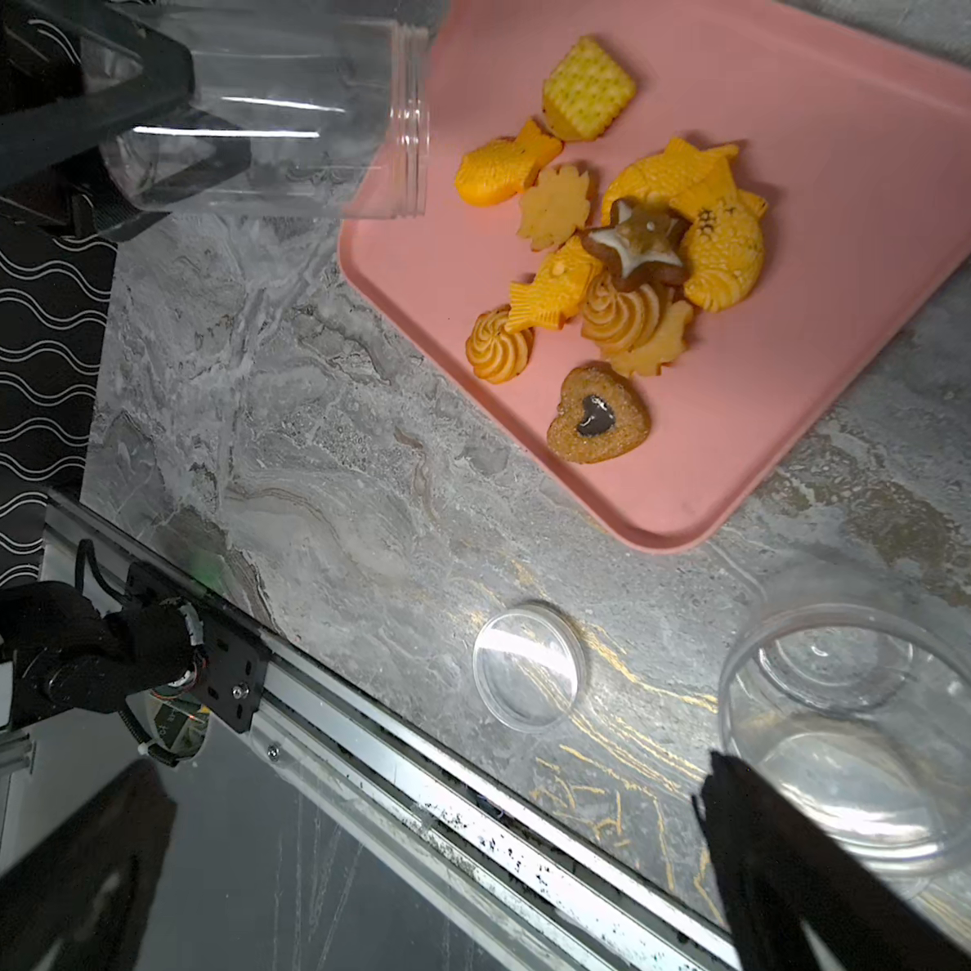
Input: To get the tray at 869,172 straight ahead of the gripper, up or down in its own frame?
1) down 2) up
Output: 2
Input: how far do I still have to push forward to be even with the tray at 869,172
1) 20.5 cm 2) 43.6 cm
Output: 1
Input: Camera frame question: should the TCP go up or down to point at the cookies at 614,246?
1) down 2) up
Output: 2
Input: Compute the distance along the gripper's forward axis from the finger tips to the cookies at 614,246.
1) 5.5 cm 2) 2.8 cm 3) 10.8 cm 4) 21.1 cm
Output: 4
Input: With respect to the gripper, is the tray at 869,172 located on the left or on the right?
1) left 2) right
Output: 2
